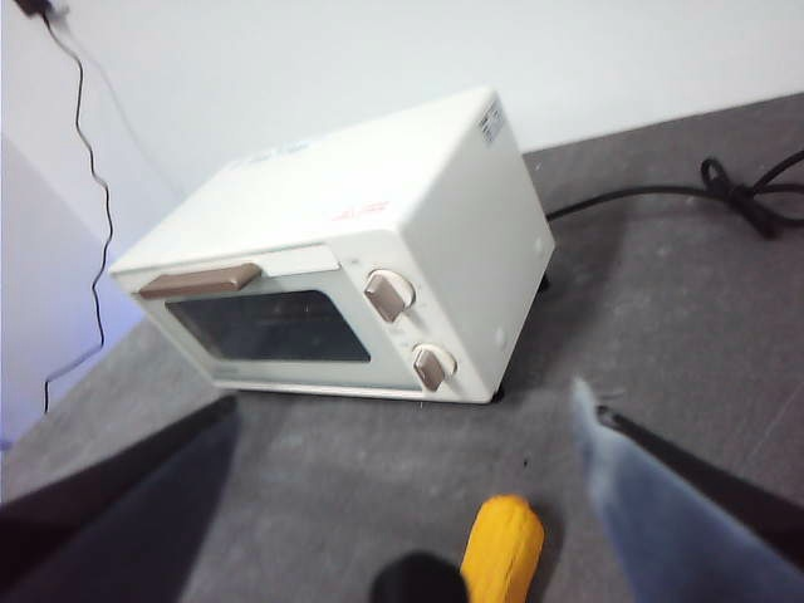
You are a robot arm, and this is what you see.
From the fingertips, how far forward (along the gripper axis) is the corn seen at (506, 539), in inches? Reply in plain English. The gripper's remaining advance to be level with the corn seen at (506, 539) is 6.3in.
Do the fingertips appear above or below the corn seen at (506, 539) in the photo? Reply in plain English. The fingertips appear above the corn seen at (506, 539) in the photo.
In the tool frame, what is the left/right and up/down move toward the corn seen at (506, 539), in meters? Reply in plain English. Aligning the claw with the corn seen at (506, 539) in gripper coordinates takes 0.060m right and 0.195m down.
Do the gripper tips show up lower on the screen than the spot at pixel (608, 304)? Yes.
